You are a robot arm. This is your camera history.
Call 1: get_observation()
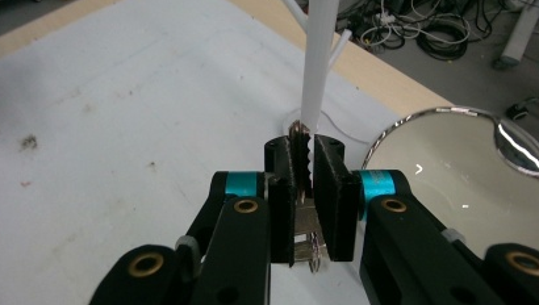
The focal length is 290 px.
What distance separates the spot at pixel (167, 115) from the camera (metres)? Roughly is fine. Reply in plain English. About 0.35 metres.
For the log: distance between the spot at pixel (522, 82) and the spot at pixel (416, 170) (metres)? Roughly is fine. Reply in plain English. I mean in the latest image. 1.35 metres
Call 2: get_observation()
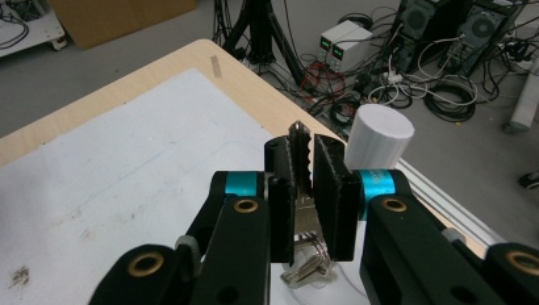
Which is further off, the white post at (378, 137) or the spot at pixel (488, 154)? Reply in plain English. the spot at pixel (488, 154)
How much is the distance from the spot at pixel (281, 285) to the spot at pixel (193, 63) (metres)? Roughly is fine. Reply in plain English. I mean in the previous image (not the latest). Straight line: 0.30 metres.
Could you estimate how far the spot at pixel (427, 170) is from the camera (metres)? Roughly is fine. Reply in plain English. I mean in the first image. It's 0.25 metres away.
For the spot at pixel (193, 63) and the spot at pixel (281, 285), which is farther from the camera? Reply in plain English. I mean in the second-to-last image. That would be the spot at pixel (193, 63).
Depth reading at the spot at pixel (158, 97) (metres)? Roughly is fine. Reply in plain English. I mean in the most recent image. Maybe 0.47 metres.
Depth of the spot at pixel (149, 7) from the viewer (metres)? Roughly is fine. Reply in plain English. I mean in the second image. 1.70 metres from the camera.
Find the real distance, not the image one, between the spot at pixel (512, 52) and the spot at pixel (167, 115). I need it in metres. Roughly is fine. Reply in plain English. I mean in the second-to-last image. Approximately 1.45 metres.
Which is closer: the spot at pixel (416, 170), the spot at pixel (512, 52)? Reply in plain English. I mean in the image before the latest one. That would be the spot at pixel (416, 170).
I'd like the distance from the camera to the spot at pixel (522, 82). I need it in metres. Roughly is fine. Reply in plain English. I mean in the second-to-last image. Roughly 1.18 metres.
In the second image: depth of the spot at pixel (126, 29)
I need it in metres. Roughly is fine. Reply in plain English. Roughly 1.71 metres.
